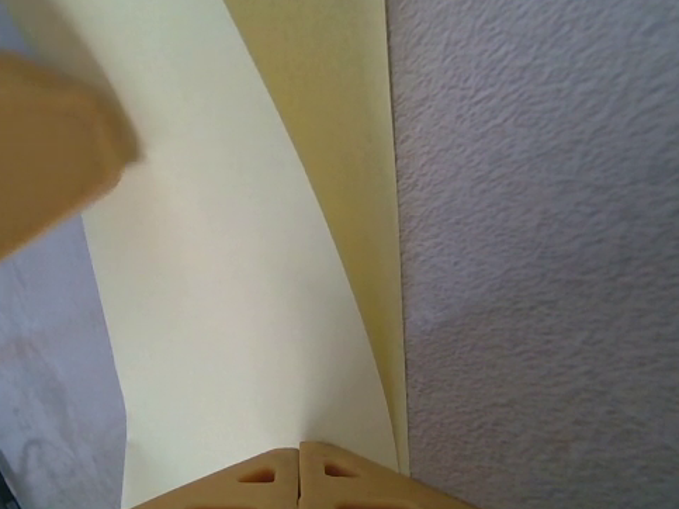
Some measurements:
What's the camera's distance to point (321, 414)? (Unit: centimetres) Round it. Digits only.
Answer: 8
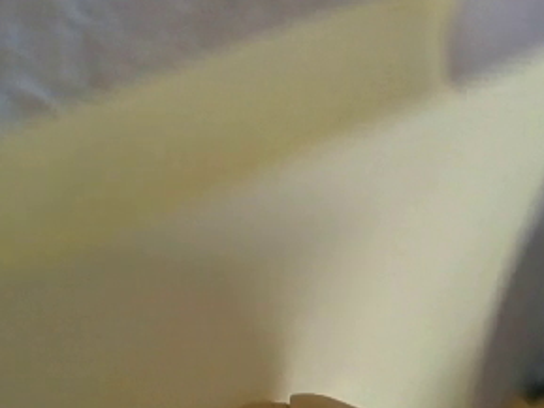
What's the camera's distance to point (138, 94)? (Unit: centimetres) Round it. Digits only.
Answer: 8
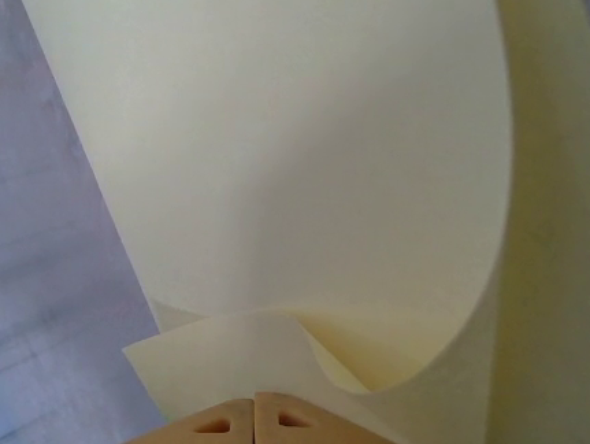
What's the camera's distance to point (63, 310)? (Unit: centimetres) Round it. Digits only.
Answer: 20
